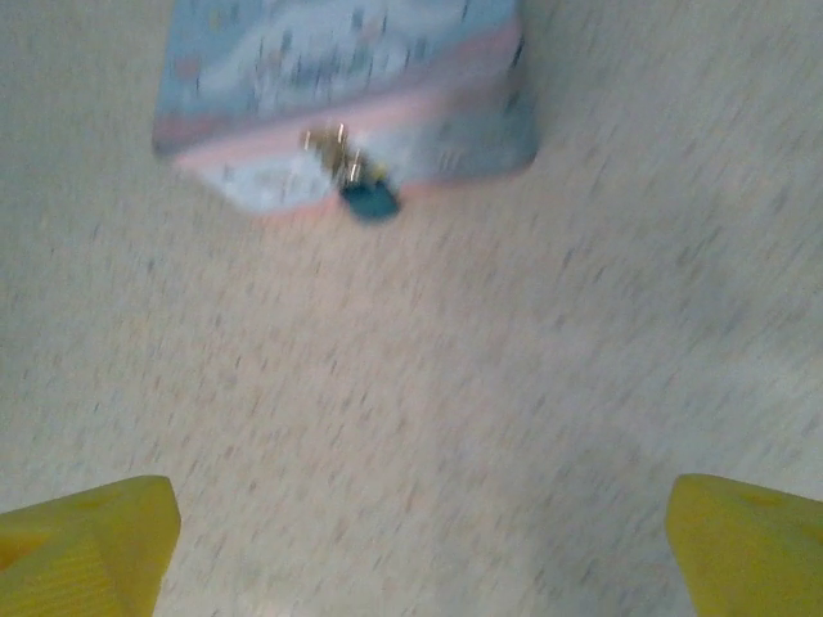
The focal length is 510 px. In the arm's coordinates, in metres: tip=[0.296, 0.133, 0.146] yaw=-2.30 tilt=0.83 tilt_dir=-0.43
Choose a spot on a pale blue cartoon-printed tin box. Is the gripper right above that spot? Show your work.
Pale blue cartoon-printed tin box: pixel (421, 77)
Going straight down, the gripper lands at: (518, 491)
Gap right in the image ~ -0.014 m
Gap up in the image ~ 0.151 m
Image right, in the arm's axes = (cos(yaw), sin(yaw)) = (cos(-2.30), sin(-2.30)) = (-0.666, -0.746)
Image up, in the arm's axes = (-sin(yaw), cos(yaw)) = (0.746, -0.666)
Move = gap right * image right + gap up * image up = -0.014 * (-0.666, -0.746) + 0.151 * (0.746, -0.666) = (0.122, -0.090) m
Target = tip + move = (0.296, 0.133) + (0.122, -0.090) = (0.418, 0.043) m
Length of the move = sqrt(0.122**2 + (-0.090)**2) = 0.152 m
Lined up (within 0.02 m)? 0.152 >= 0.02, so no
